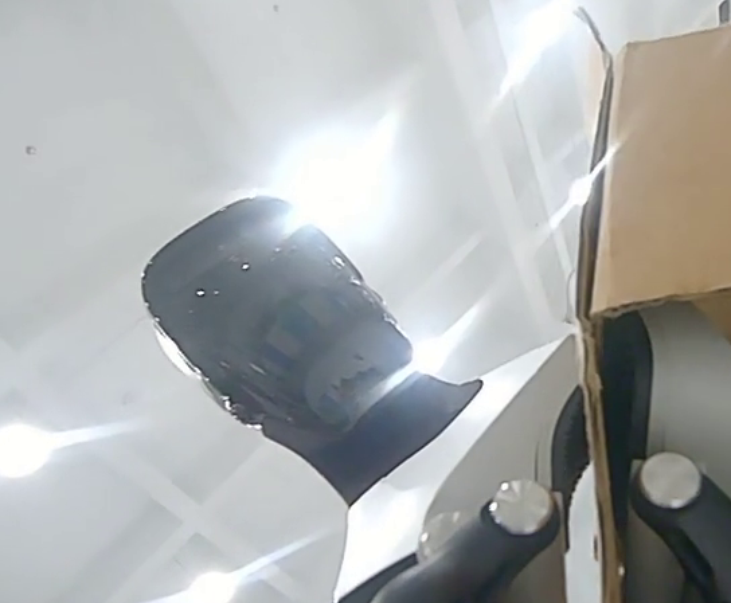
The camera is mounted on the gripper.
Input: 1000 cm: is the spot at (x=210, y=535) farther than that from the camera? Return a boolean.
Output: false
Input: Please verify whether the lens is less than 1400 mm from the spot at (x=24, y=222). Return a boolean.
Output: false
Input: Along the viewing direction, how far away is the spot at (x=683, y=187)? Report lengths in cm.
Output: 9.7 cm
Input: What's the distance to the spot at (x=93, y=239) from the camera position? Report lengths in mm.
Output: 3564 mm
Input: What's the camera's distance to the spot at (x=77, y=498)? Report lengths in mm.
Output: 3855 mm
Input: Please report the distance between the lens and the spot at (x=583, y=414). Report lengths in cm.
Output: 10.0 cm
